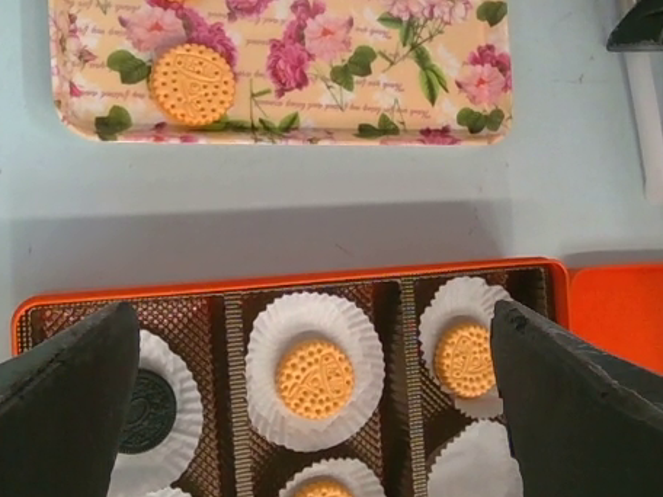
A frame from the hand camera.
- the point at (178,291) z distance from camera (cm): 31.2
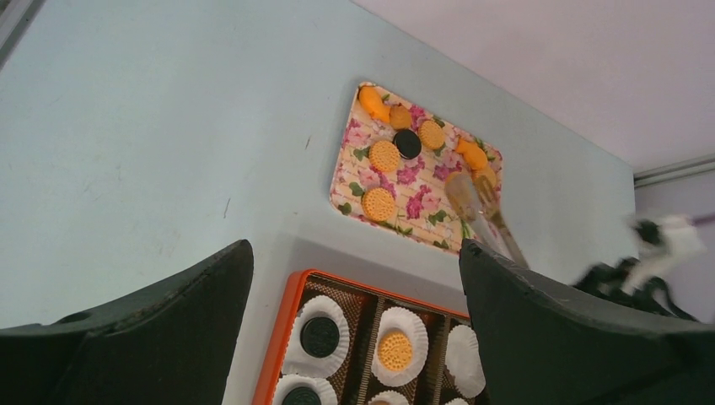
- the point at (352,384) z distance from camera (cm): 42.1
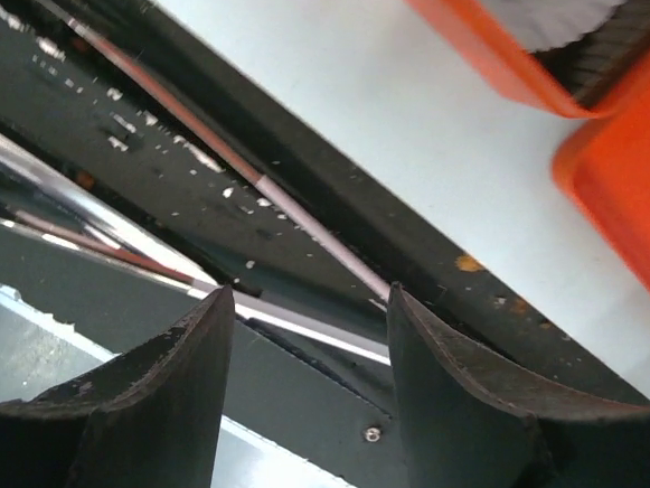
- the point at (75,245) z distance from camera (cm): 23.1
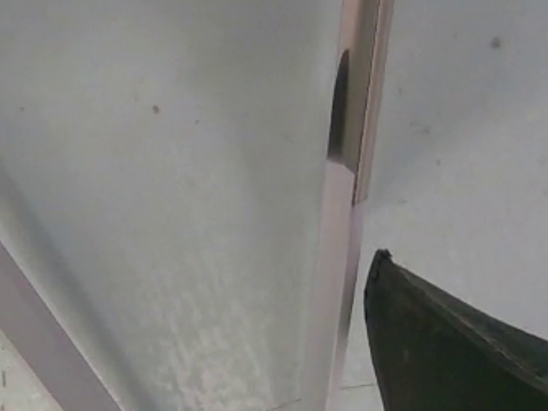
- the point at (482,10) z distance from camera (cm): 14.7
